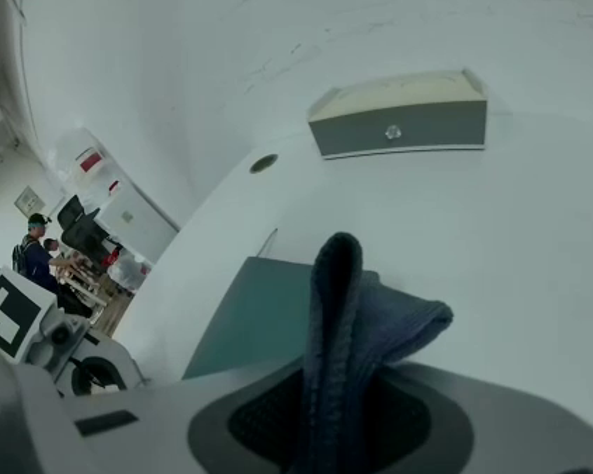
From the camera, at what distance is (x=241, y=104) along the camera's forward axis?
1.419ft

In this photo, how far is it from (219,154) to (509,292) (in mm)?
676

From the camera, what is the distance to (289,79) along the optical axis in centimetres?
34.9

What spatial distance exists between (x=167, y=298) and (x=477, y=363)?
342 mm

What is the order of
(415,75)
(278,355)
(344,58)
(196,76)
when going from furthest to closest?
(196,76), (344,58), (415,75), (278,355)

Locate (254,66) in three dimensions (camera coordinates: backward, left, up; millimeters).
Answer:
(-352, 92, 324)

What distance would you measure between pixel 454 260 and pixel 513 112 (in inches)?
12.17

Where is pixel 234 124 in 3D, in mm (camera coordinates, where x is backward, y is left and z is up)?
(-484, 154, 270)

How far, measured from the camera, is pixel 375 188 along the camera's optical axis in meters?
0.22

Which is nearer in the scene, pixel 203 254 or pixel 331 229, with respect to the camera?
pixel 331 229

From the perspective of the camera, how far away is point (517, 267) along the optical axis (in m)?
0.10

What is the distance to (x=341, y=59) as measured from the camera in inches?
11.18

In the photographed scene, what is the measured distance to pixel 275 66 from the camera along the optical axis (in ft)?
1.11

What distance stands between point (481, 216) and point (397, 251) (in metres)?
0.08

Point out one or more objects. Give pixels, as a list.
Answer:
- dark blue cloth (341, 328)

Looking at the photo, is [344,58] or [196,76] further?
[196,76]

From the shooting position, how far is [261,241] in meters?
0.25

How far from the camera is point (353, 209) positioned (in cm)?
21.8
